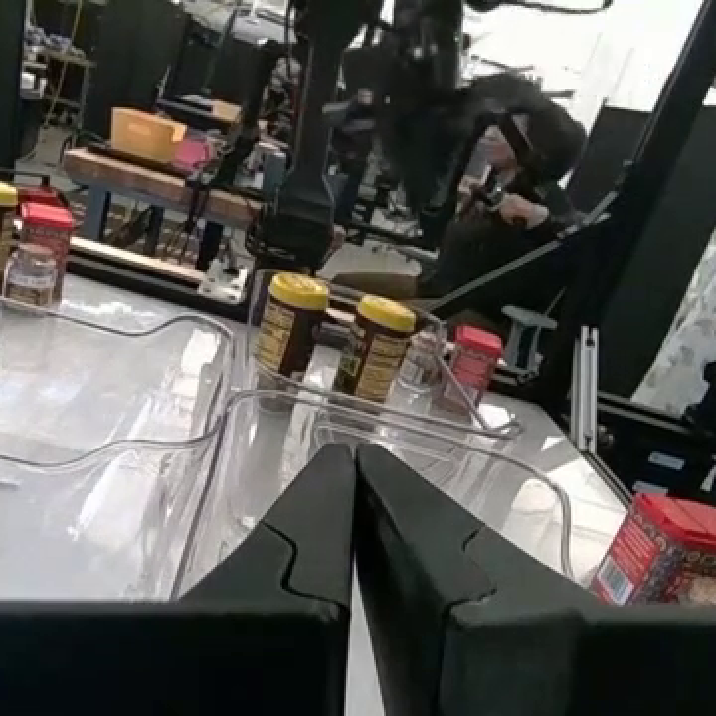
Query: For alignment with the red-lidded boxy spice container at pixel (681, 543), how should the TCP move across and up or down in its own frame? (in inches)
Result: right by 8.4 inches, down by 6.7 inches
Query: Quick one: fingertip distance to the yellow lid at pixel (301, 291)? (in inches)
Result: 17.1 inches
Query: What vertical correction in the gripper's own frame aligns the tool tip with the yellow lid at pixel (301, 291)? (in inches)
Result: down by 2.8 inches
